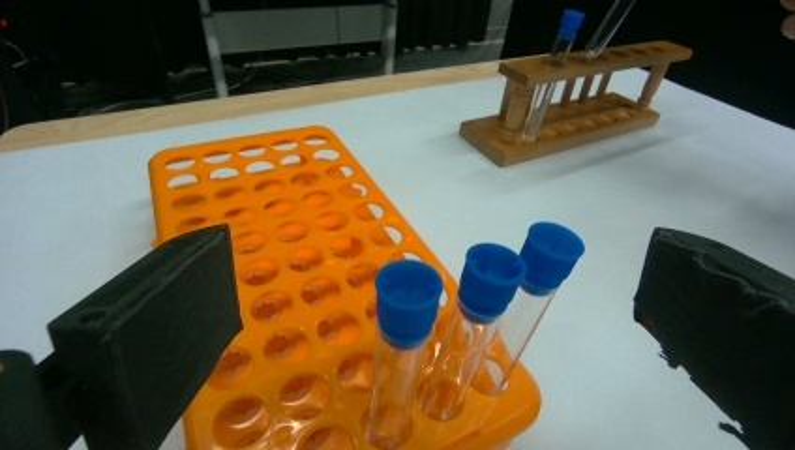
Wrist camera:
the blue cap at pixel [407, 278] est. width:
14 mm
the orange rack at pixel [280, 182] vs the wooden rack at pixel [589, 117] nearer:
the orange rack
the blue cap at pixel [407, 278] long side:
21 mm
